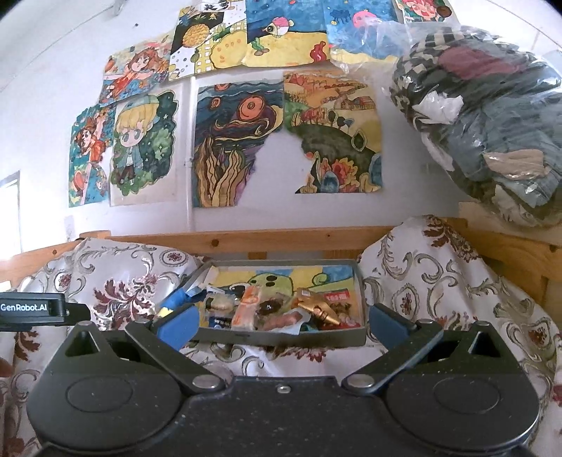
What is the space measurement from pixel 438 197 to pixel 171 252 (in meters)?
0.730

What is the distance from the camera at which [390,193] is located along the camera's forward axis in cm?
66.5

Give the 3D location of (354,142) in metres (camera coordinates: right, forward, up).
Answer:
(0.188, 0.652, 0.266)

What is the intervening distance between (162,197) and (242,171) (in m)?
0.251

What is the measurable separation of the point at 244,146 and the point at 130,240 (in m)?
0.418

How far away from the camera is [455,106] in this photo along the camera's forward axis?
35.0 cm

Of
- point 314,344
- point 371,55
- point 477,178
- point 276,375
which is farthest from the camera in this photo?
point 371,55

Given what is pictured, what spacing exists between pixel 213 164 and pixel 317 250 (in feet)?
1.196

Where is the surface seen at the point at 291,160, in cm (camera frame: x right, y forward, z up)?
(2.0, 67.1, 21.6)

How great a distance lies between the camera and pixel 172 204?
2.309 feet

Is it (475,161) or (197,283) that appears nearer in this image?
(475,161)

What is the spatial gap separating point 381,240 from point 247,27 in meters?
0.743

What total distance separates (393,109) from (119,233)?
2.997 feet

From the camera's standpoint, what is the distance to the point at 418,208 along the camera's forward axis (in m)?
0.664

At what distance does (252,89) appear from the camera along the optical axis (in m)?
0.648

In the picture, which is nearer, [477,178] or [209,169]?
[477,178]

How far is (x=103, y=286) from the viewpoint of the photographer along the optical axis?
43.6cm

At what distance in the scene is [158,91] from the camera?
66.0cm

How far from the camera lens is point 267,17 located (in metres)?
0.605

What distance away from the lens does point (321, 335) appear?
1.116ft

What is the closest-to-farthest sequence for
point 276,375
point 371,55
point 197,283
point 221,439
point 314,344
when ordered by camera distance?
1. point 221,439
2. point 276,375
3. point 314,344
4. point 197,283
5. point 371,55

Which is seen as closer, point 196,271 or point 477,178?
point 477,178

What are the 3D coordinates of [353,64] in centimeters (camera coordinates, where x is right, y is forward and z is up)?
(17.8, 54.1, 45.3)
